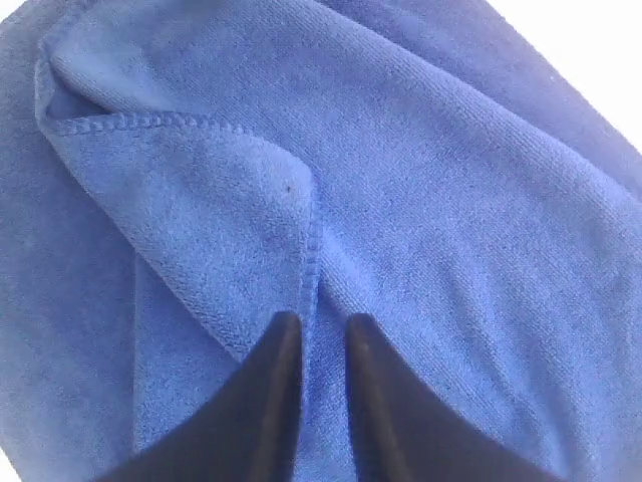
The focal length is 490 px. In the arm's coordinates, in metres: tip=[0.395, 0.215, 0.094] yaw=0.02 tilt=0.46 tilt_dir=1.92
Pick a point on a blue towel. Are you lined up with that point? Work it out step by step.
Blue towel: at (222, 165)
Going straight down, the gripper lands at: (350, 321)
Error right in the image ≈ -0.047 m
Error up in the image ≈ 0.058 m
Image right, in the arm's axes = (cos(yaw), sin(yaw)) = (cos(0.02), sin(0.02)) = (1.000, 0.020)
Image up, in the arm's axes = (-sin(yaw), cos(yaw)) = (-0.020, 1.000)
Move = error right × image right + error up × image up = -0.047 × (1.000, 0.020) + 0.058 × (-0.020, 1.000) = (-0.048, 0.057) m
Target = tip + move = (0.395, 0.215) + (-0.048, 0.057) = (0.347, 0.272) m
Length of the move = √((-0.048)² + 0.057²) = 0.075 m
Lined up (within 0.02 m)? 0.075 ≥ 0.02, so no
